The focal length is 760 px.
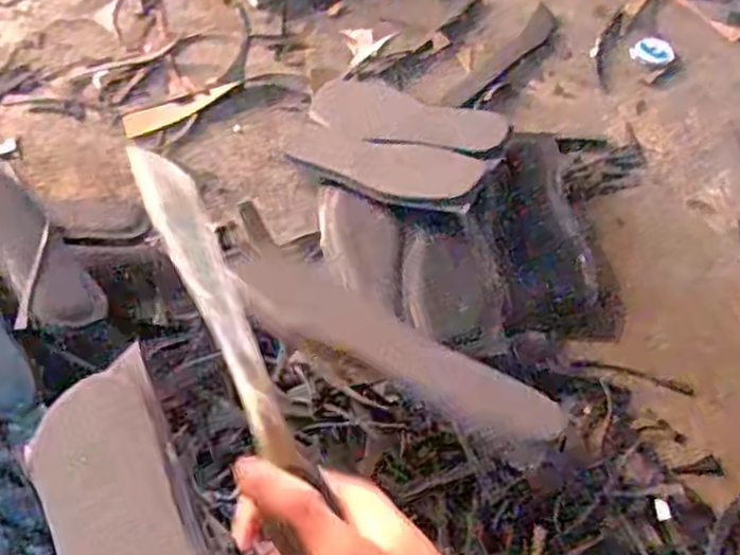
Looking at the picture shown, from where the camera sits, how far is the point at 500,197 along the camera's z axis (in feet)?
2.601

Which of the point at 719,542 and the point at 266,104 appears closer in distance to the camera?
the point at 719,542

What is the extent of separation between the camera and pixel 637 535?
681 millimetres

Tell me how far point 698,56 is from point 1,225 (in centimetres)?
88.7

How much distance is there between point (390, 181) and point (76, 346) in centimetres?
37.7

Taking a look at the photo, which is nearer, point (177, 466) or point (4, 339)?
point (177, 466)

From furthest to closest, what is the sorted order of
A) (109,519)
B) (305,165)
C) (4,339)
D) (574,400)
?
(305,165)
(574,400)
(4,339)
(109,519)

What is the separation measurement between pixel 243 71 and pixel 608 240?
47.7 centimetres

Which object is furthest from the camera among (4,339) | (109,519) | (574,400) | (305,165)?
(305,165)

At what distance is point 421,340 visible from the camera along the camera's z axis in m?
0.781

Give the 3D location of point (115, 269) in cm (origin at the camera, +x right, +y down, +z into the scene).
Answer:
(-23.4, -0.7, 69.6)

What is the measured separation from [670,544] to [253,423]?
46.1cm

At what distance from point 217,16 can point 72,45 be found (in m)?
0.184

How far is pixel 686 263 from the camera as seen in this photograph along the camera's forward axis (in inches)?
31.75

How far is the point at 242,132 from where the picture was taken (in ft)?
2.952

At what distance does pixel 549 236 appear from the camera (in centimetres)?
80.3

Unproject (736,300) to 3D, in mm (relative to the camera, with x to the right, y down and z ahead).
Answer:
(384, 24, 813)

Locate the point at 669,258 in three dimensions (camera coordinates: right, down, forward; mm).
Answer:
(312, -19, 807)

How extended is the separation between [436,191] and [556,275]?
0.153 metres

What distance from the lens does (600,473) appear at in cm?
70.5

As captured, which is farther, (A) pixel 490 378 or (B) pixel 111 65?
(B) pixel 111 65

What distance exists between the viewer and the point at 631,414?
74.4cm

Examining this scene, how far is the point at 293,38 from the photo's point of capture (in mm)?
978
